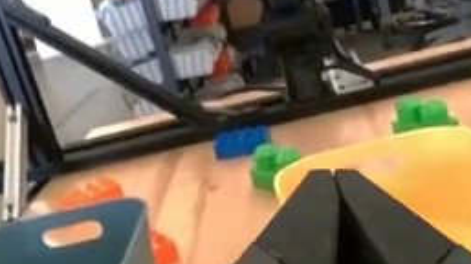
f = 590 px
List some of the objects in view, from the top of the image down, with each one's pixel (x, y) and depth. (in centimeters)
green toy block: [411, 112]; 59.9 cm
blue toy block: [240, 142]; 68.3 cm
green toy block: [268, 158]; 57.0 cm

